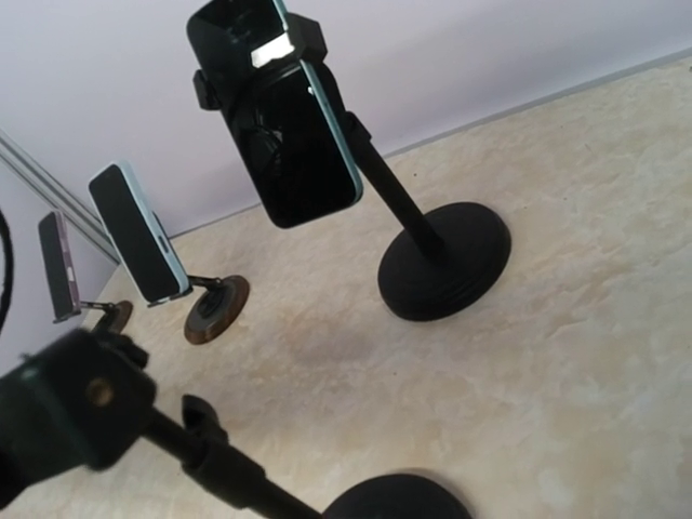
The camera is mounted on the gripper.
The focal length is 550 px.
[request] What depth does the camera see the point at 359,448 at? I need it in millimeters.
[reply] 361 mm
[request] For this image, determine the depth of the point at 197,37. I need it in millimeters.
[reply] 314 mm
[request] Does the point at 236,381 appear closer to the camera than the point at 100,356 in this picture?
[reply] No
